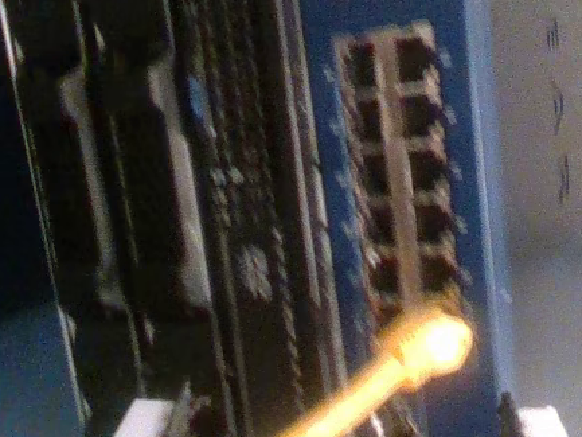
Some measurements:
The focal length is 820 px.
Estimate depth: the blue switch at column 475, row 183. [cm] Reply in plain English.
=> Maybe 20.0 centimetres.
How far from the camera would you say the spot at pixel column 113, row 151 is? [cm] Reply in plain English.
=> Roughly 22.9 centimetres.
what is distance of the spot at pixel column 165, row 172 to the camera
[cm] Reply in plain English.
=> Roughly 22.3 centimetres from the viewpoint.
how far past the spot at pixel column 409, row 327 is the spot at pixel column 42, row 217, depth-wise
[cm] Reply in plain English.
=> 3.4 centimetres more distance.
